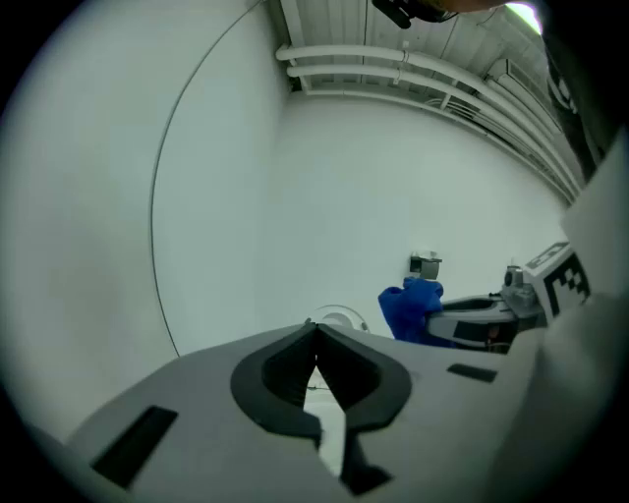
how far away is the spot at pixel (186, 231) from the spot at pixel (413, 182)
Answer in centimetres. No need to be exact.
130 centimetres
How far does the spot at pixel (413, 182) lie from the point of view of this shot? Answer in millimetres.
882 millimetres
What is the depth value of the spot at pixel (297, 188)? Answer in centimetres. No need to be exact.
97 centimetres
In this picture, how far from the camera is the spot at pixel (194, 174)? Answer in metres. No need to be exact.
0.41 metres
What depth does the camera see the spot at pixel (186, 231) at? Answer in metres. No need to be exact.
0.43 metres
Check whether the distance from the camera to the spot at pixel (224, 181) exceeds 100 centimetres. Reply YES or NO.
NO
